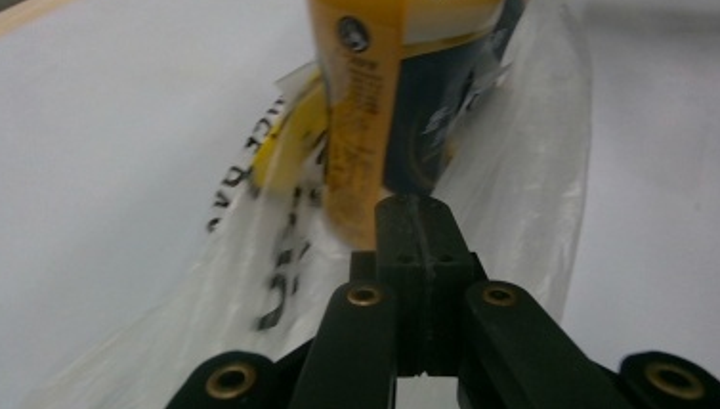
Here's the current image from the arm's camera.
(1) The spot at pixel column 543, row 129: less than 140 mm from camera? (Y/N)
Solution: N
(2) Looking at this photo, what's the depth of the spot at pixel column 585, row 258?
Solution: It's about 202 mm away.
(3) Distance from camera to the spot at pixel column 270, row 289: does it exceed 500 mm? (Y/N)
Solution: N
